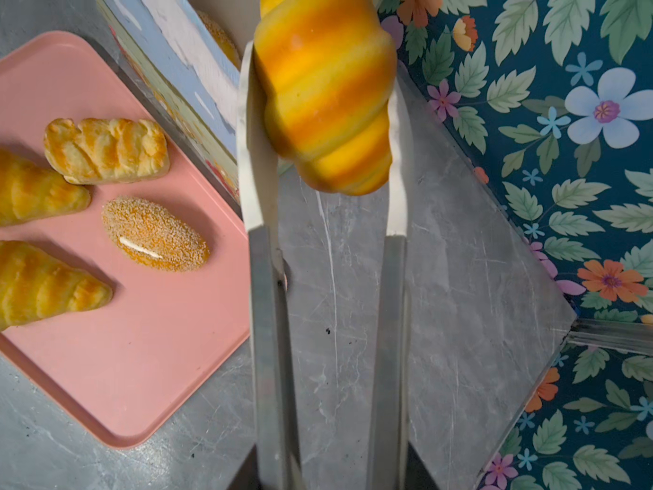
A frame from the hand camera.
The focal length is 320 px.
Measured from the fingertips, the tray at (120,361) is thirty-six centimetres away.
